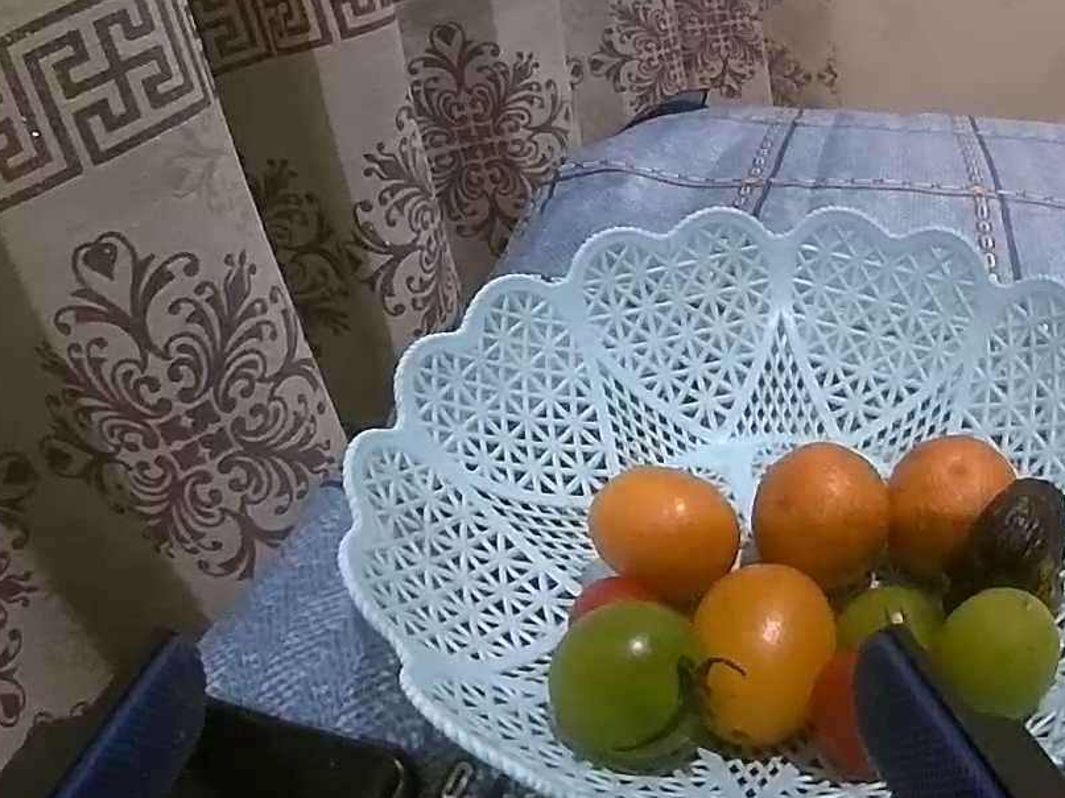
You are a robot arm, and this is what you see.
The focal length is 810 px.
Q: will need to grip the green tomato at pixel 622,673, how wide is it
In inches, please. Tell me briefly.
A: Approximately 1.2 inches.
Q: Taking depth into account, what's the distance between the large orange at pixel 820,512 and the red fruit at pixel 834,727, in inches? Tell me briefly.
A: It's about 2.4 inches.
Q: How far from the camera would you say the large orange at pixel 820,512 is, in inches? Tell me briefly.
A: Maybe 7.6 inches.
